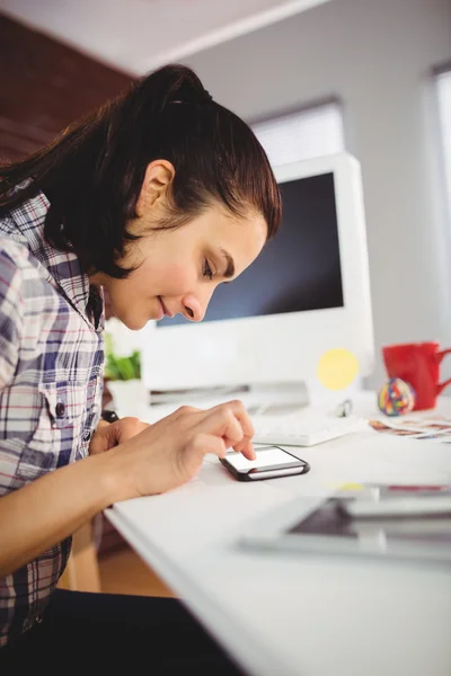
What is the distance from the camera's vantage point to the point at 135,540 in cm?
39

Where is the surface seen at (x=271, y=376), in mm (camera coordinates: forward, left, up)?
(1088, -93, -79)

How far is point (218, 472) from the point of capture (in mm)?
596

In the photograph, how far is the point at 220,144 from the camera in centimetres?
71

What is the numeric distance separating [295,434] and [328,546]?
1.28 ft

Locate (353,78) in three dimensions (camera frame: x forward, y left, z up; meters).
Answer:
(2.69, -0.65, 1.31)

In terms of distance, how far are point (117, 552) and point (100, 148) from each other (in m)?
2.06

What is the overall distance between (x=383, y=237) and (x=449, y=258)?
322mm

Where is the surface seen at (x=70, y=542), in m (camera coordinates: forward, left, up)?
(0.65, 0.19, -0.25)

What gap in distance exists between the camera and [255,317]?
3.66ft

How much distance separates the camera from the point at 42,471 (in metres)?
0.58

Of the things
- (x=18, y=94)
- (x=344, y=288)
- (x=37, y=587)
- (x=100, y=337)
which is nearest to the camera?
(x=37, y=587)

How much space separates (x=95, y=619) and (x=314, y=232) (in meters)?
0.78

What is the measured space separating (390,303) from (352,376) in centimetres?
169

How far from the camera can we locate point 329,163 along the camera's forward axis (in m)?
1.05

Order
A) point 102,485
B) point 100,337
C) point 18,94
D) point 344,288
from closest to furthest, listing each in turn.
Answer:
point 102,485
point 100,337
point 344,288
point 18,94

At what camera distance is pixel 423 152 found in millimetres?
2514

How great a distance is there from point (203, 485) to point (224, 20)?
9.43 feet

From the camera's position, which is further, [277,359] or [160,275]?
[277,359]

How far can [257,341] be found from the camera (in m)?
1.10

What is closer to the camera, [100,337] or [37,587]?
[37,587]

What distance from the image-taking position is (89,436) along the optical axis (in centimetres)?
73
